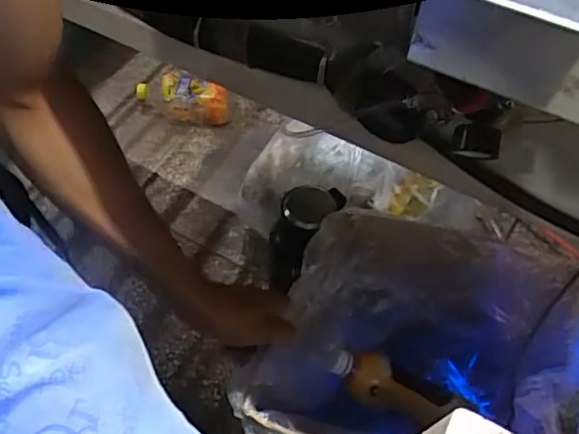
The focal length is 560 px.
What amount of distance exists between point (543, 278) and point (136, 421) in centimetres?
42.0

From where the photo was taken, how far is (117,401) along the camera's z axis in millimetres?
339

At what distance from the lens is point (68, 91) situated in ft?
1.507

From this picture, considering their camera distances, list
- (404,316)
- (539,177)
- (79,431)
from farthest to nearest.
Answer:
(404,316)
(539,177)
(79,431)

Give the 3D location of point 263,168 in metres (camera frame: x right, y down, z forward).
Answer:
(-0.043, -0.080, 0.922)

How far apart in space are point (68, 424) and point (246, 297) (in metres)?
0.263

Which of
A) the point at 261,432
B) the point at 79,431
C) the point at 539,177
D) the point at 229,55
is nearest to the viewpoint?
the point at 79,431

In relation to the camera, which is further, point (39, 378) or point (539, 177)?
point (539, 177)

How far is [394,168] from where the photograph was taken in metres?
0.835

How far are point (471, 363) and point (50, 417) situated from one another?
25.03 inches

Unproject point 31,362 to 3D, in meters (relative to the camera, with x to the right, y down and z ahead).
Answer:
(-0.153, 0.086, 0.332)

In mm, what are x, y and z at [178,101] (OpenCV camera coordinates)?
(-234, -243, 1176)

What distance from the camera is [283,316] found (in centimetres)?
56.3

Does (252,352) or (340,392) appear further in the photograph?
(340,392)

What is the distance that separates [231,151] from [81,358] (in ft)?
2.835

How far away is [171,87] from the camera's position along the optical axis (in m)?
1.157

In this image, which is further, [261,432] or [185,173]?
[185,173]

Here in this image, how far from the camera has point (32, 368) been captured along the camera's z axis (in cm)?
33.0

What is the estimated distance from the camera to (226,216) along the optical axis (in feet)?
3.462

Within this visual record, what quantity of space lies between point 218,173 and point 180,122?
0.142 m

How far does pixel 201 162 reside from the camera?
113.8 centimetres

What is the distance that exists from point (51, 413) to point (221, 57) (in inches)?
18.03

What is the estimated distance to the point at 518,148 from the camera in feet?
1.901
